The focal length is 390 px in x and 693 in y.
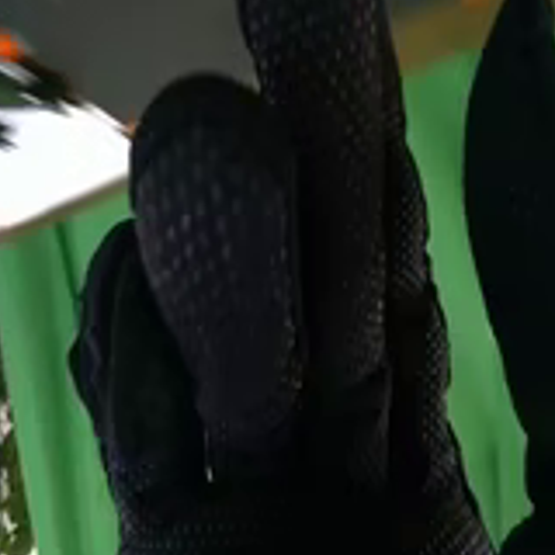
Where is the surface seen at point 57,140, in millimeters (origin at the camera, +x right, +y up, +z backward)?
(-150, 53, -270)

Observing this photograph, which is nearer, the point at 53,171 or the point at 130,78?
the point at 130,78

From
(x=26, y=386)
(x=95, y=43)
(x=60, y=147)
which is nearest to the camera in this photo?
(x=95, y=43)

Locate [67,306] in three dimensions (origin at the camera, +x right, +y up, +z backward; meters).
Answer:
(-0.702, -0.055, -1.334)

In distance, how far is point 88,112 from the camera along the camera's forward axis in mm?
255

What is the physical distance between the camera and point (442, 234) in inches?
44.51

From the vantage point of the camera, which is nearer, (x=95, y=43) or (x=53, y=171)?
(x=95, y=43)

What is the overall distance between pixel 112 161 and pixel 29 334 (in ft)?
3.885

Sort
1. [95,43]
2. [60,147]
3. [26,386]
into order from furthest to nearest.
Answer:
1. [26,386]
2. [60,147]
3. [95,43]

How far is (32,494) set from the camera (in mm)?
1318

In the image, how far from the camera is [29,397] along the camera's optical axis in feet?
4.283

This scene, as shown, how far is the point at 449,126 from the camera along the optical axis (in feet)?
3.747

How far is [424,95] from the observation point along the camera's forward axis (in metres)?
1.151

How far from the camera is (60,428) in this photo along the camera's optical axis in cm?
132.6

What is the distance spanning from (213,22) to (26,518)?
3.286 meters

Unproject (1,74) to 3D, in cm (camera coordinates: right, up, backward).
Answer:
(-13.3, 5.5, -19.2)

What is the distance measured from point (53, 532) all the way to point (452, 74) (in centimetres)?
151.1

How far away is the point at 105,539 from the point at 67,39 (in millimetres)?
1332

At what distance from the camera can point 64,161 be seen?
0.301 m

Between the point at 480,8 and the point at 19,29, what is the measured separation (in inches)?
13.20

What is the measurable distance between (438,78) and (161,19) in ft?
3.672

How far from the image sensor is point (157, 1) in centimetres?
19.3
